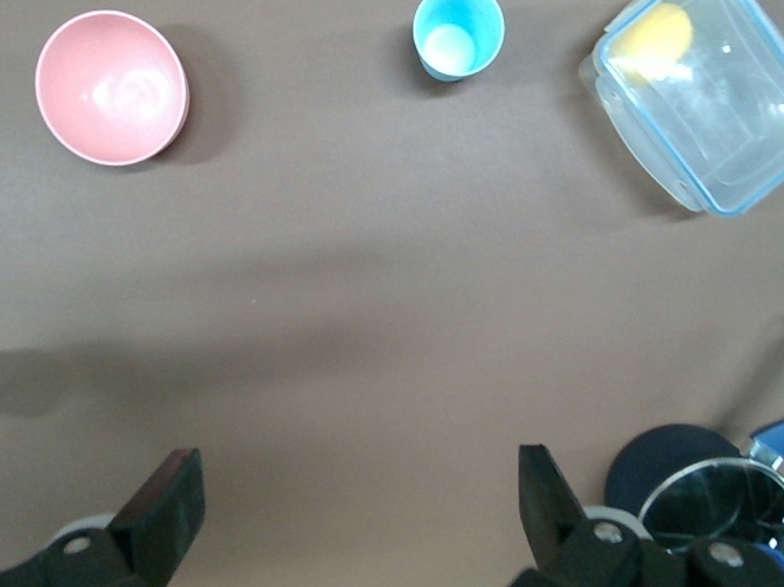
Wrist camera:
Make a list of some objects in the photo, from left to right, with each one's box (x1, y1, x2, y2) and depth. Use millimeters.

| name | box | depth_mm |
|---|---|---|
| pink bowl | [36, 11, 189, 165] | 517 |
| yellow lemon | [611, 3, 694, 85] | 475 |

